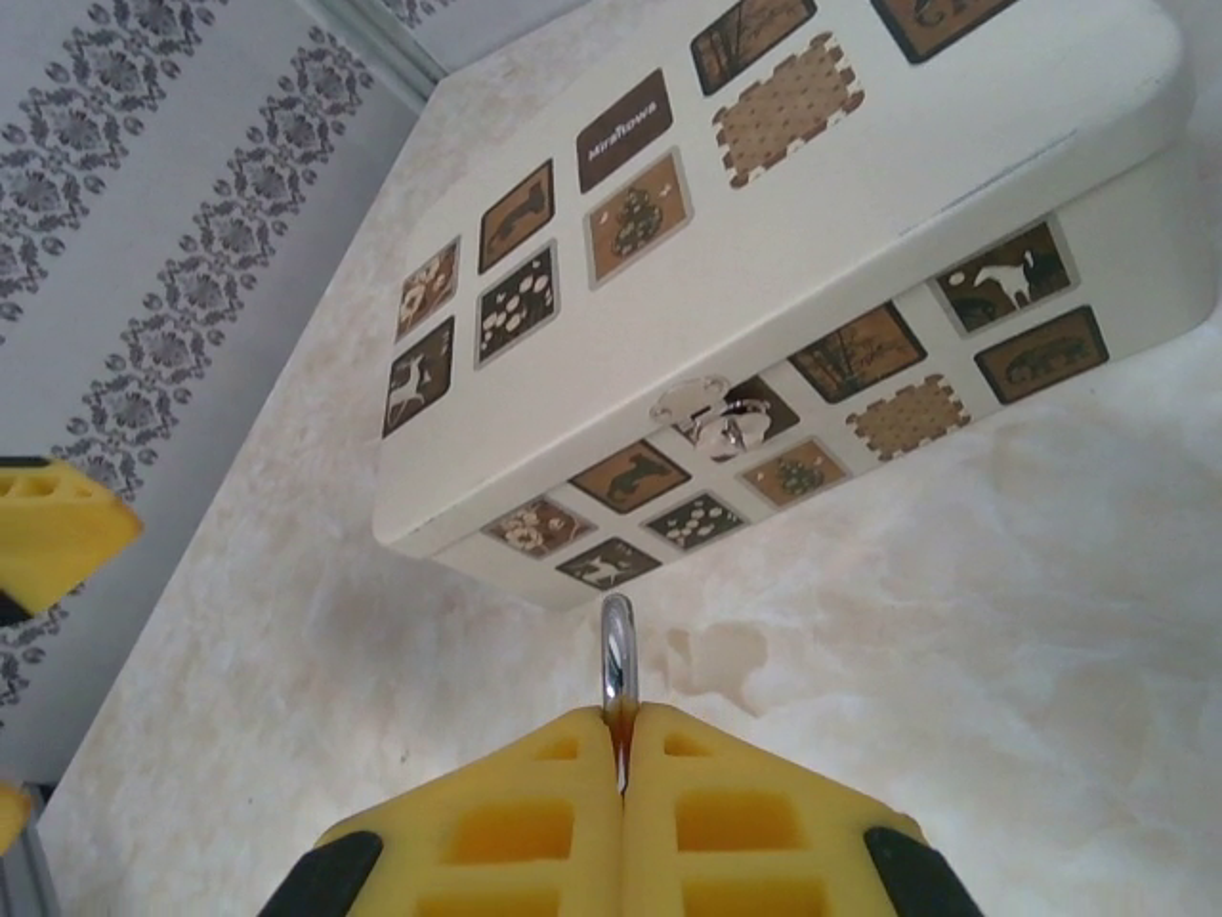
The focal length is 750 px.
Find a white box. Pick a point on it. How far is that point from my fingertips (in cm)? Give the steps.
Where the fingertips would meet: at (616, 750), depth ~ 9.3 cm
White box: at (892, 220), depth ~ 16.2 cm
Ahead = object depth - fingertip depth = 16.2 - 9.3 = 6.9 cm
Right of the fingertips ~ 6.1 cm
Down from the fingertips ~ -8.9 cm
Straight-line distance = sqrt(ahead**2 + right**2 + down**2) = sqrt(6.9**2 + 6.1**2 + (-8.9)**2) = 12.8 cm
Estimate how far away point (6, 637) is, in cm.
58.2
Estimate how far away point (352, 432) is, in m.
0.494
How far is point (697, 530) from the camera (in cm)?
25.4
